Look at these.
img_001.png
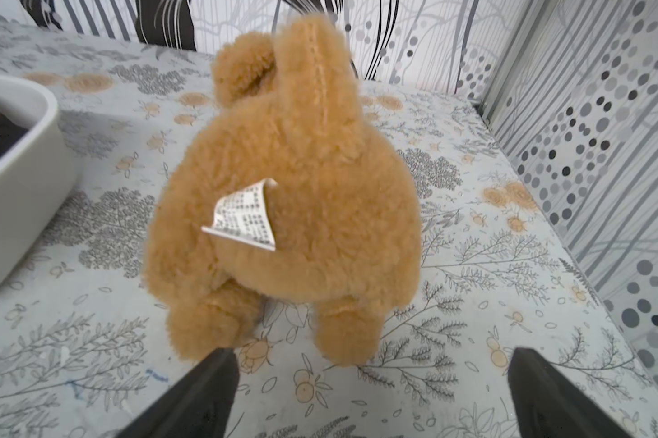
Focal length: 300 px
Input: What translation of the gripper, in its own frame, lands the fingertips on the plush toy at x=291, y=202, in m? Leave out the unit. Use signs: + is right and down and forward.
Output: [-0.033, -0.032, +0.040]
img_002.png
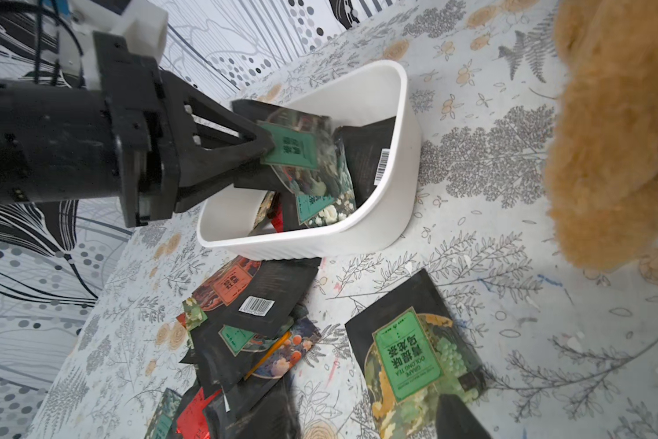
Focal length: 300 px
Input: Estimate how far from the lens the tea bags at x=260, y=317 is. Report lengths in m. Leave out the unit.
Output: 0.266
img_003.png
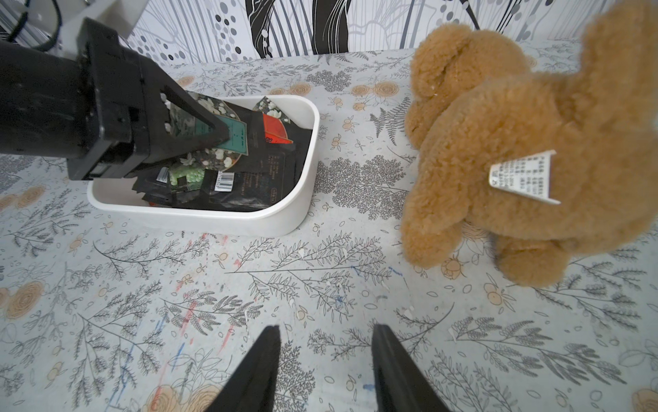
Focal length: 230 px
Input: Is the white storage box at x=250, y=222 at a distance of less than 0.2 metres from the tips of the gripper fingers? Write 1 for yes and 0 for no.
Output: 1
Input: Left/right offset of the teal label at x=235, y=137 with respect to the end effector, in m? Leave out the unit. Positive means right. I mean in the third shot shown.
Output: -0.094
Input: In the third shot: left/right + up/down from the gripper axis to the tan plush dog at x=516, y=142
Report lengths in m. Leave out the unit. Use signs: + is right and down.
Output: [+0.100, -0.061]
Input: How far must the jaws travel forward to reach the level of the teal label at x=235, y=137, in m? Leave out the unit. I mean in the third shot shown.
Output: 0.174
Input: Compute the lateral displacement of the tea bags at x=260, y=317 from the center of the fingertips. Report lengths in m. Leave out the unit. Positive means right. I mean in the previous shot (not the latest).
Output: -0.093
